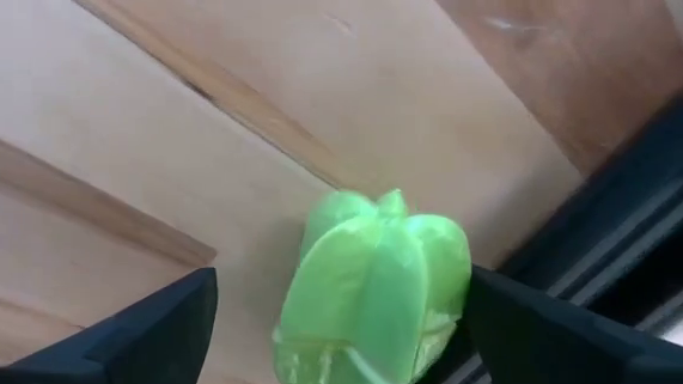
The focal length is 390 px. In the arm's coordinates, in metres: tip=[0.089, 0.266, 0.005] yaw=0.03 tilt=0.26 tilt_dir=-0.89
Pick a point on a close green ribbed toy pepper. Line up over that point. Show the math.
Close green ribbed toy pepper: at (378, 304)
Going straight down, the gripper lands at: (341, 282)
Gap right in the picture ≈ 0.005 m
Gap up in the picture ≈ 0.006 m, after correcting for the viewing angle (in raw pixels, the point is below the landing spot)
Picture right, in the arm's axes = (cos(yaw), sin(yaw)) = (cos(0.03), sin(0.03)) = (1.000, 0.030)
Picture up, in the arm's axes = (-sin(yaw), cos(yaw)) = (-0.030, 1.000)
Move = gap right × picture right + gap up × picture up = 0.005 × (1.000, 0.030) + 0.006 × (-0.030, 1.000) = (0.005, 0.006) m
Target = tip + move = (0.089, 0.266) + (0.005, 0.006) = (0.094, 0.272) m
Distance to move = √(0.005² + 0.006²) = 0.008 m
Lined up before the move (within 0.02 m)? 0.008 < 0.02, so yes
